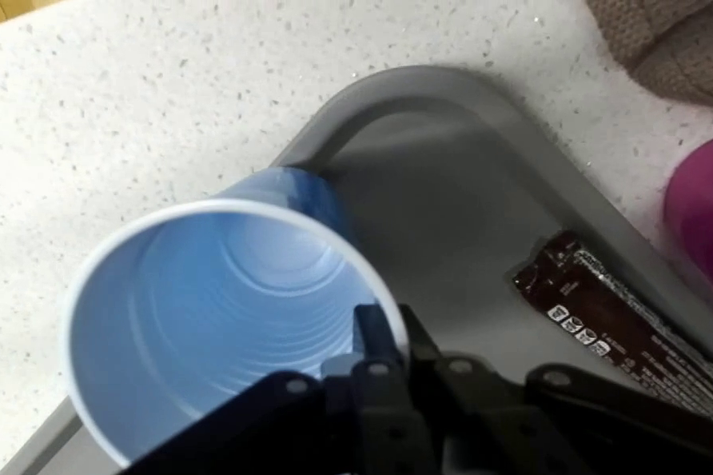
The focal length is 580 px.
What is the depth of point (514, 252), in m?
0.280
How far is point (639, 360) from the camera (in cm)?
26.7
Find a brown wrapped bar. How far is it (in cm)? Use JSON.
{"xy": [627, 325], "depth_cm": 26.4}
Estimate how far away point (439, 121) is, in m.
0.258
